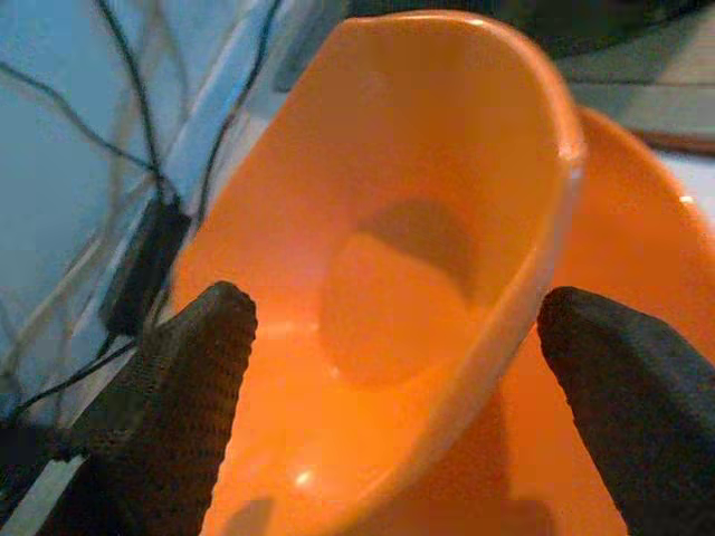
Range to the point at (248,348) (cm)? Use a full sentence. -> The point at (248,348) sits 10.3 cm from the camera.
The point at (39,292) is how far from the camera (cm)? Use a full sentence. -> From where the picture was taken, the point at (39,292) is about 42.7 cm away.
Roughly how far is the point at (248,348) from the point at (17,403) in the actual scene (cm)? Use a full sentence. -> The segment joining the point at (248,348) and the point at (17,403) has a length of 47.9 cm.
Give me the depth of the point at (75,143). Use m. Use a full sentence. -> The point at (75,143) is at a depth of 0.388 m.
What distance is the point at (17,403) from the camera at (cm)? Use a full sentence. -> The point at (17,403) sits 44.7 cm from the camera.
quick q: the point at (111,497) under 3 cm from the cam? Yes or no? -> No
